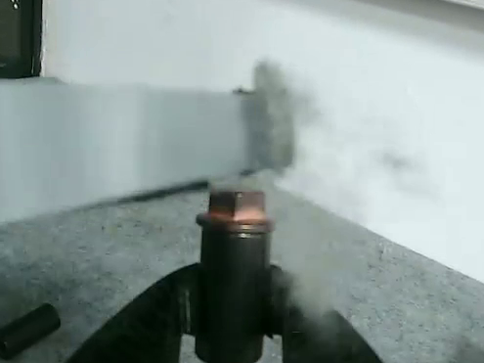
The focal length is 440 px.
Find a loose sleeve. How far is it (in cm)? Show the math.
Position in the image: (25, 329)
Endpoints: (17, 318), (33, 343)
Apparent size = sqrt((33 - 17)**2 + (343 - 318)**2) = 30 px
True size ~ 1.7 cm
Distance = focal length * true size / apparent size = 440 * 1.7 / 30 = 24.9 cm
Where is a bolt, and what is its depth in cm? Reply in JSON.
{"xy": [238, 206], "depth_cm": 10.5}
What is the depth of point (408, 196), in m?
0.453
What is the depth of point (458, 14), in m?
0.389
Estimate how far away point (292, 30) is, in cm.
47.2
